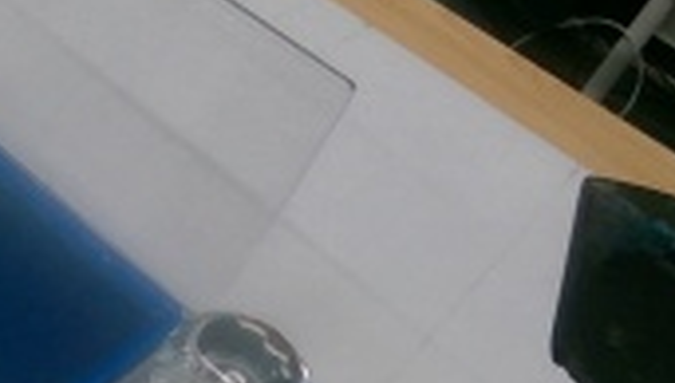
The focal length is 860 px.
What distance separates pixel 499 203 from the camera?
0.373 metres

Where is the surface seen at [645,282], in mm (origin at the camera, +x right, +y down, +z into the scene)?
(30, 9, 93)

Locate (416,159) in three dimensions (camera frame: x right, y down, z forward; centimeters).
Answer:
(3.1, -1.3, 37.4)

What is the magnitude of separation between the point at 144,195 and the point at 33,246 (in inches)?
1.49

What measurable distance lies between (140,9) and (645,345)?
7.55 inches

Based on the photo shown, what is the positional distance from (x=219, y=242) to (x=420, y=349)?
0.084 metres

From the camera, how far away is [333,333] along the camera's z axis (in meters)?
0.288

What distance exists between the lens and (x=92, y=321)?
235 mm

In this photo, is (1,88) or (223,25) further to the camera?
(1,88)

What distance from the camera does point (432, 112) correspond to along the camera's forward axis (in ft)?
1.327

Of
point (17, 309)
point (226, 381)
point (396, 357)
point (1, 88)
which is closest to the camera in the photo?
point (226, 381)

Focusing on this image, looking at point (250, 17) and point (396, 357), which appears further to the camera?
point (396, 357)

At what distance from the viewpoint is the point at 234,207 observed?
0.825 ft

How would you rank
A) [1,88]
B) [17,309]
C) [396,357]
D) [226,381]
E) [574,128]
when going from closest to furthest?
1. [226,381]
2. [17,309]
3. [1,88]
4. [396,357]
5. [574,128]

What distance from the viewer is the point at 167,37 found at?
0.812 feet

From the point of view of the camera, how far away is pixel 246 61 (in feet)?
0.788

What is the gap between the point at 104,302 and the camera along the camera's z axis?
0.241 m

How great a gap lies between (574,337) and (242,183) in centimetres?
15.7

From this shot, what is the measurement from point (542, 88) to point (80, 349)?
1.112 ft

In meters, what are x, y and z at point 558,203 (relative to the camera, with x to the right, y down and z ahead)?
(0.091, 0.005, 0.389)

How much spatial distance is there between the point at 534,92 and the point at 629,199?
1.324ft

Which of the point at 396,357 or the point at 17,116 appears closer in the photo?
the point at 17,116

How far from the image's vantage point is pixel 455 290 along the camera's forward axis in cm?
32.5
